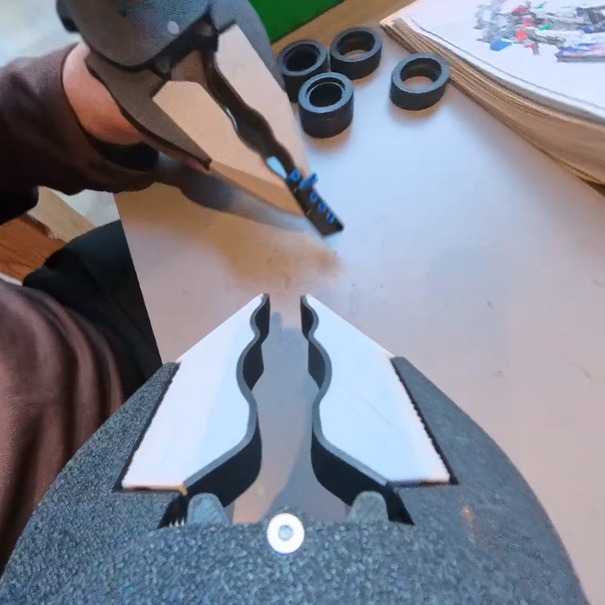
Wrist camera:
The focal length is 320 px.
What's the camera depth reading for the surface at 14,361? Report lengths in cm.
21
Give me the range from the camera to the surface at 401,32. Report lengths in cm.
29
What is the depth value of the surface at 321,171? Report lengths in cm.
26
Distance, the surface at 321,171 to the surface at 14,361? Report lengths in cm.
26
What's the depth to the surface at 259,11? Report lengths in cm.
30
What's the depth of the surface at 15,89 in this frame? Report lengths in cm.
22
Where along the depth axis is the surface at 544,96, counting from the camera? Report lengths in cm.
22
